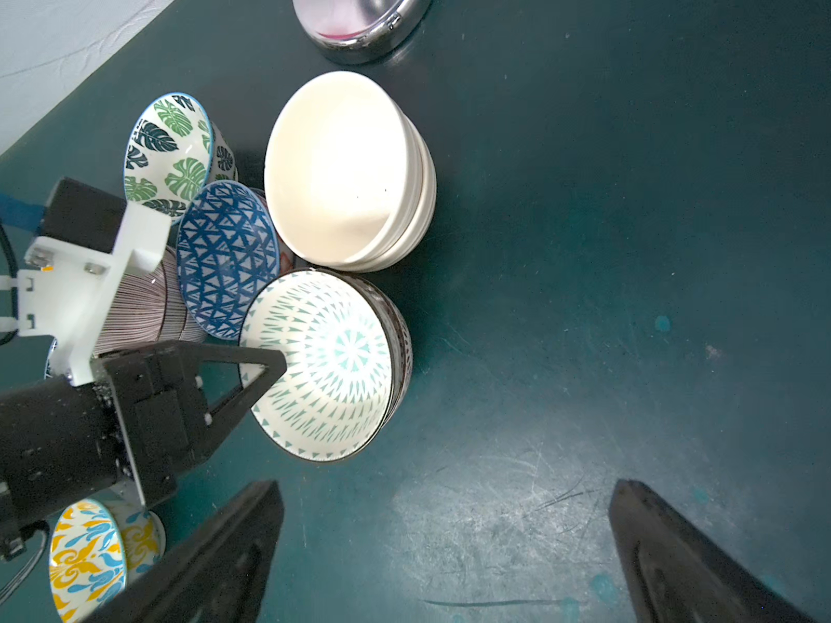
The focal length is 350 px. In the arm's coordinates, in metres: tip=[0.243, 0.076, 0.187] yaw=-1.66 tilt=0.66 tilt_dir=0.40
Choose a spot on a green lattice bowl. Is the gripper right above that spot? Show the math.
Green lattice bowl: at (327, 366)
Spot straight below the gripper: (516, 403)
Error right in the image: about -0.147 m
Error up in the image: about 0.024 m
Image right, in the arm's axes = (cos(yaw), sin(yaw)) = (cos(-1.66), sin(-1.66)) = (-0.089, -0.996)
Image up, in the arm's axes = (-sin(yaw), cos(yaw)) = (0.996, -0.089)
Move = error right * image right + error up * image up = -0.147 * (-0.089, -0.996) + 0.024 * (0.996, -0.089) = (0.037, 0.144) m
Goal = tip + move = (0.243, 0.076) + (0.037, 0.144) = (0.280, 0.220) m
Distance to move = sqrt(0.037^2 + 0.144^2) = 0.149 m
Lined up (within 0.02 m)? 0.149 >= 0.02, so no
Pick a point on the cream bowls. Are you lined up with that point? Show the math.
Cream bowls: at (339, 161)
Spot straight below the gripper: (516, 403)
Error right in the image: about -0.128 m
Error up in the image: about 0.176 m
Image right, in the arm's axes = (cos(yaw), sin(yaw)) = (cos(-1.66), sin(-1.66)) = (-0.089, -0.996)
Image up, in the arm's axes = (-sin(yaw), cos(yaw)) = (0.996, -0.089)
Move = error right * image right + error up * image up = -0.128 * (-0.089, -0.996) + 0.176 * (0.996, -0.089) = (0.187, 0.112) m
Goal = tip + move = (0.243, 0.076) + (0.187, 0.112) = (0.430, 0.188) m
Distance to move = sqrt(0.187^2 + 0.112^2) = 0.218 m
Lined up (within 0.02 m)? 0.218 >= 0.02, so no
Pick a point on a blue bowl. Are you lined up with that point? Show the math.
Blue bowl: at (225, 258)
Spot straight below the gripper: (516, 403)
Error right in the image: about -0.259 m
Error up in the image: about 0.114 m
Image right, in the arm's axes = (cos(yaw), sin(yaw)) = (cos(-1.66), sin(-1.66)) = (-0.089, -0.996)
Image up, in the arm's axes = (-sin(yaw), cos(yaw)) = (0.996, -0.089)
Move = error right * image right + error up * image up = -0.259 * (-0.089, -0.996) + 0.114 * (0.996, -0.089) = (0.137, 0.248) m
Goal = tip + move = (0.243, 0.076) + (0.137, 0.248) = (0.380, 0.324) m
Distance to move = sqrt(0.137^2 + 0.248^2) = 0.283 m
Lined up (within 0.02 m)? 0.283 >= 0.02, so no
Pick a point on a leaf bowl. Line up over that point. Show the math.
Leaf bowl: at (166, 151)
Spot straight below the gripper: (516, 403)
Error right in the image: about -0.357 m
Error up in the image: about 0.231 m
Image right, in the arm's axes = (cos(yaw), sin(yaw)) = (cos(-1.66), sin(-1.66)) = (-0.089, -0.996)
Image up, in the arm's axes = (-sin(yaw), cos(yaw)) = (0.996, -0.089)
Move = error right * image right + error up * image up = -0.357 * (-0.089, -0.996) + 0.231 * (0.996, -0.089) = (0.262, 0.335) m
Goal = tip + move = (0.243, 0.076) + (0.262, 0.335) = (0.505, 0.411) m
Distance to move = sqrt(0.262^2 + 0.335^2) = 0.425 m
Lined up to begin with (within 0.02 m)? 0.425 >= 0.02, so no
